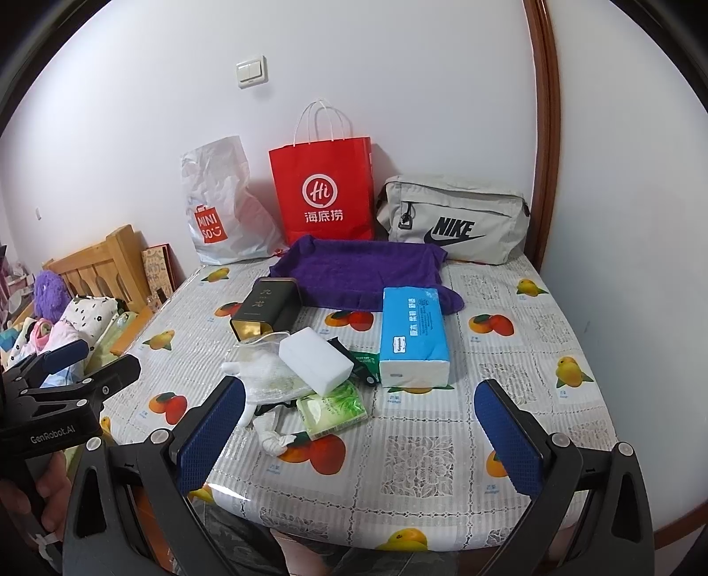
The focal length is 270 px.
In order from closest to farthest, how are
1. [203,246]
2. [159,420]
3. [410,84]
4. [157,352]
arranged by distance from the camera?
[159,420]
[157,352]
[410,84]
[203,246]

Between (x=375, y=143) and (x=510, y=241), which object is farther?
(x=375, y=143)

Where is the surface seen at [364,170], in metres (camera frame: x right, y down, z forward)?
(0.011, -0.297, 0.570)

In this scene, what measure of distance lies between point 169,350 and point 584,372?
73.0 centimetres

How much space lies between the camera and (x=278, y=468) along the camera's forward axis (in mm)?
261

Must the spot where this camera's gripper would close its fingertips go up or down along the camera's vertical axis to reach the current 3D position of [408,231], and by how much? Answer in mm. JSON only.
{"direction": "up", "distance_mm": 195}

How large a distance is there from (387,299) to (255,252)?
1.345 feet

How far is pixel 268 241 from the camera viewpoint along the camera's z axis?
2.196ft

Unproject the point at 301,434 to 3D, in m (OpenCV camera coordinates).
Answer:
(-0.072, 0.163, 0.300)

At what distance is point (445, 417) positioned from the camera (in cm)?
30.3

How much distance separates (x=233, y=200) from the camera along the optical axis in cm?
55.1

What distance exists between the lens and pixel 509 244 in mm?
571

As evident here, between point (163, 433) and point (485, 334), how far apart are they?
1.445 feet

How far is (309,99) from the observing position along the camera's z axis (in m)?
0.565

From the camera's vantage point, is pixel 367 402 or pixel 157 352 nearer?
pixel 367 402

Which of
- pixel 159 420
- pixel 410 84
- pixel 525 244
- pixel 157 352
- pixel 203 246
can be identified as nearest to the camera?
pixel 159 420

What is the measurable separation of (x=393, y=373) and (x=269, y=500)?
216mm

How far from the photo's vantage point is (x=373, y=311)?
480mm

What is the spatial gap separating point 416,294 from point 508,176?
0.531m

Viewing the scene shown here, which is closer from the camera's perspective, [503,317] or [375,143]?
[503,317]

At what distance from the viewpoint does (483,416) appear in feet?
0.320

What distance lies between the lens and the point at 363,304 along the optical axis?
47.7 centimetres

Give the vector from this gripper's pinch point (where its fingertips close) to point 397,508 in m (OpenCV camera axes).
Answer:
(0.037, 0.175, 0.089)

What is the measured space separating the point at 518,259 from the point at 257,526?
750 mm

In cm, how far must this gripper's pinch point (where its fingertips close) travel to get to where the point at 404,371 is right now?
21.3

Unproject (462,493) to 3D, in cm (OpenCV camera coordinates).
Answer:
(10.8, 20.4, 22.2)

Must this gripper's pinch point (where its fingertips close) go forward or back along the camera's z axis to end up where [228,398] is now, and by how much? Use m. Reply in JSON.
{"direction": "back", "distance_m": 0.038}
